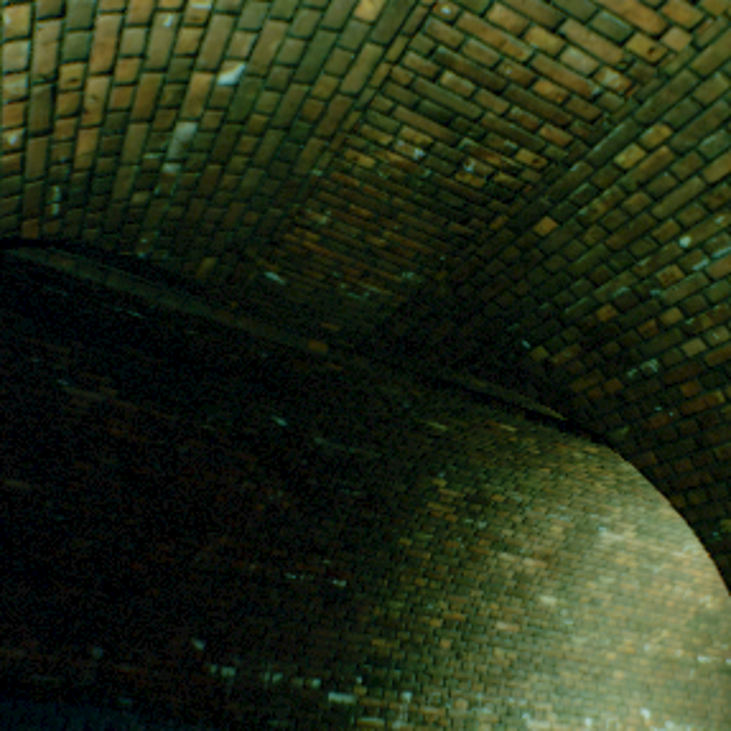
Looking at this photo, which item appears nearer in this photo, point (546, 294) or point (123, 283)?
point (546, 294)

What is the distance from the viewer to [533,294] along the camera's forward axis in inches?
170

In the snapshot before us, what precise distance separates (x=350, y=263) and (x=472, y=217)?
87 centimetres

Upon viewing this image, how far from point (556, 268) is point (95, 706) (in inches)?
206

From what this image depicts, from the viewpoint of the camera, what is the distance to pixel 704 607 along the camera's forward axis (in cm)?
860

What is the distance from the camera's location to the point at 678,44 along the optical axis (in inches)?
113

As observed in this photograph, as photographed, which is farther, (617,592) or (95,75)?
(617,592)

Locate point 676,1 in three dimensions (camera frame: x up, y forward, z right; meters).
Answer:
(1.21, 2.72, 1.05)

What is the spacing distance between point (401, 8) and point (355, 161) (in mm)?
920

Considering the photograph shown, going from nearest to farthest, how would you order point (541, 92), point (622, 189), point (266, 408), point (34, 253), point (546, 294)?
1. point (541, 92)
2. point (622, 189)
3. point (546, 294)
4. point (34, 253)
5. point (266, 408)

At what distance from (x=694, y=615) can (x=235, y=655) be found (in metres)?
5.06

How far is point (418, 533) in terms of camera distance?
7.56 metres

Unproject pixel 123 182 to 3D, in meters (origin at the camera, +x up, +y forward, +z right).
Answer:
(0.77, 3.78, -1.01)

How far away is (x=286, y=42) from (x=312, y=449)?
4.25 meters

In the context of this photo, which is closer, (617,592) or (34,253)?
(34,253)

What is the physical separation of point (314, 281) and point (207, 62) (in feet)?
6.11

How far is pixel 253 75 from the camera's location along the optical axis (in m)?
3.27

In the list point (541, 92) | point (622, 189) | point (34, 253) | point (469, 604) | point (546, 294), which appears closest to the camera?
point (541, 92)

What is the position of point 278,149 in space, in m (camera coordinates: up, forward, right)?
(0.93, 3.77, -0.35)

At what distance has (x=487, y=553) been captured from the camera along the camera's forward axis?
7.78 metres

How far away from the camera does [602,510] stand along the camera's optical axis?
7.60m

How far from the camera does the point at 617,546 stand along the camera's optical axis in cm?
797

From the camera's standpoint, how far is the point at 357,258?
180 inches
